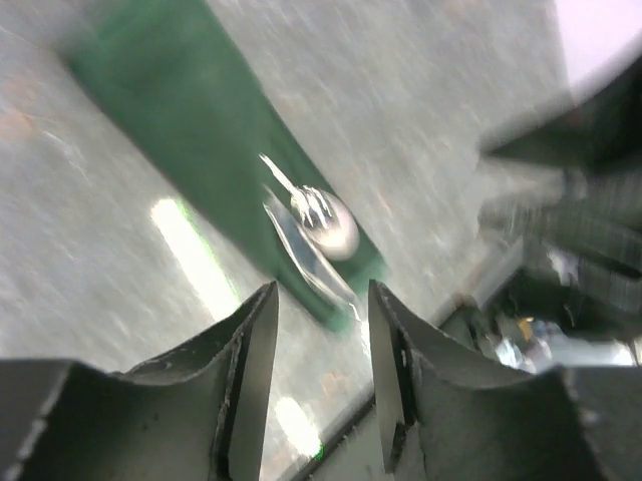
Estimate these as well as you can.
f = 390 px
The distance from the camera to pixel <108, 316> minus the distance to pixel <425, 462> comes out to 16.1 cm.
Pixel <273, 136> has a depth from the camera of 26.6 cm.
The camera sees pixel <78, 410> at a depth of 3.5 cm.
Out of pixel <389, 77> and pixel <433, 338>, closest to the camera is pixel <433, 338>.
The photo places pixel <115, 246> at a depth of 22.9 cm.
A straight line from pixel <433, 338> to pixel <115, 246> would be 20.2 cm long.
